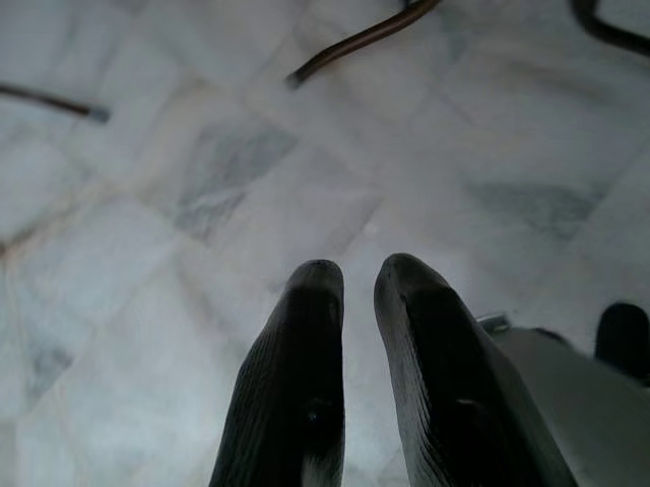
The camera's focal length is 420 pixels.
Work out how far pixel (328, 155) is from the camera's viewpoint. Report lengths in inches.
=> 28.4 inches.
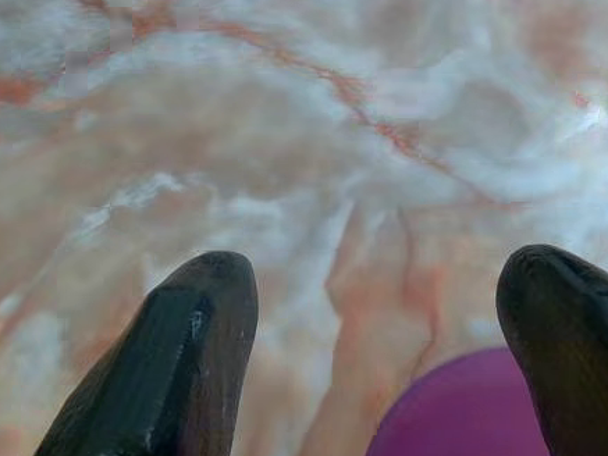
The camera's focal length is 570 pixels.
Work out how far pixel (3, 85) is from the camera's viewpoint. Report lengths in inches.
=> 15.1 inches.
